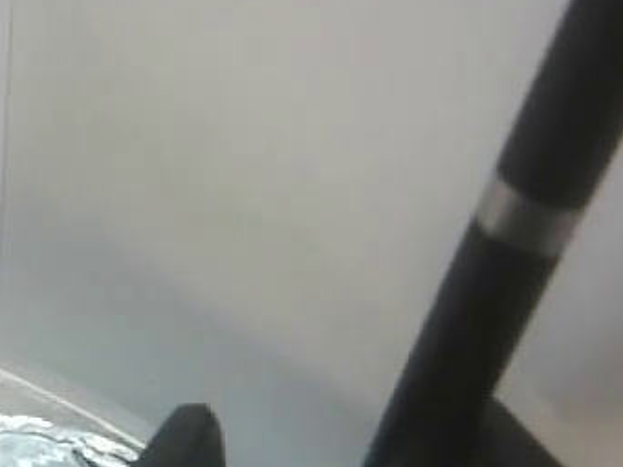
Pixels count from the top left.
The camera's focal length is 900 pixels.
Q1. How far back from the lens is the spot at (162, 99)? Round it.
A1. 0.16 m

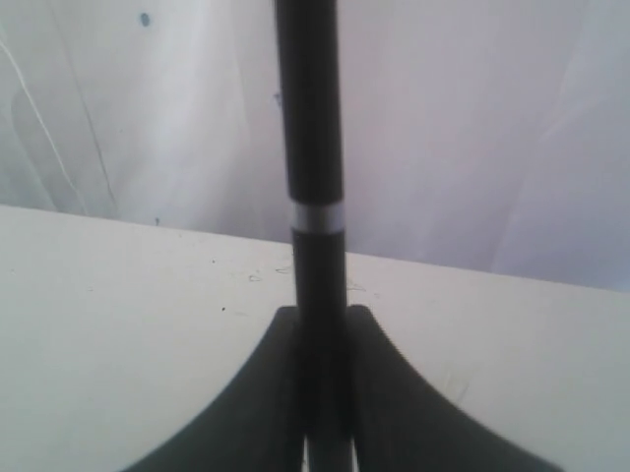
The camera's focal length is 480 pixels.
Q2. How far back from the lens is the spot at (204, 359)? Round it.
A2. 0.32 m

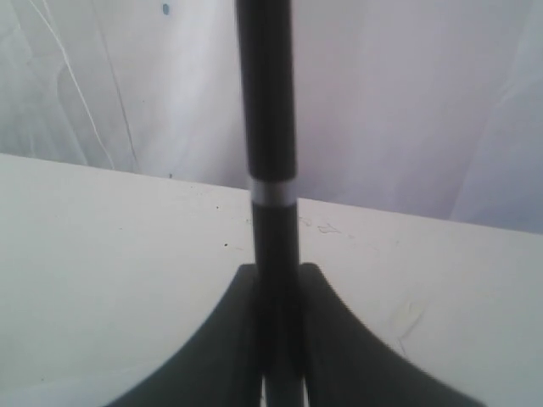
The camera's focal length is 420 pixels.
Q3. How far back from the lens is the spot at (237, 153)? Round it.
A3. 0.49 m

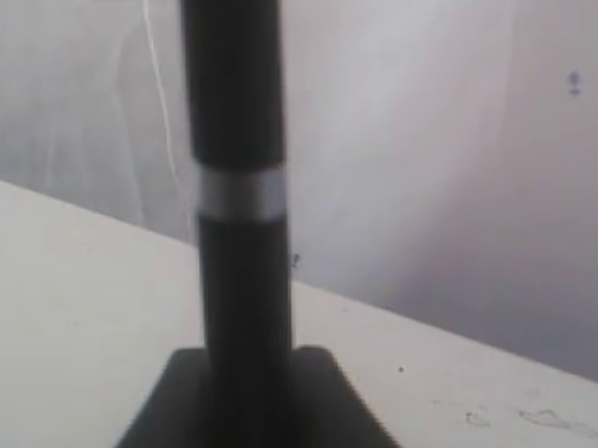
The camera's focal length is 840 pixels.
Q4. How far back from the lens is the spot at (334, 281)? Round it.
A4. 0.52 m

